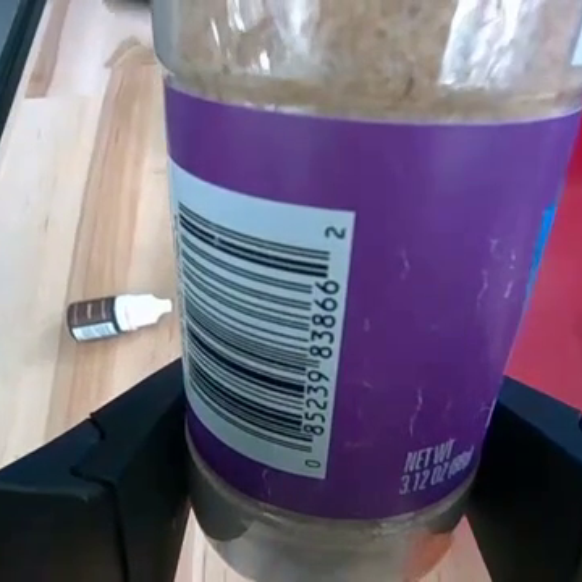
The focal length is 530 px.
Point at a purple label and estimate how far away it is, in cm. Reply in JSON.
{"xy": [359, 223], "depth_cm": 5.0}
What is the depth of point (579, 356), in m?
0.242
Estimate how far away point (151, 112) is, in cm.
33.7
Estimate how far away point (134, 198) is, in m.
0.304
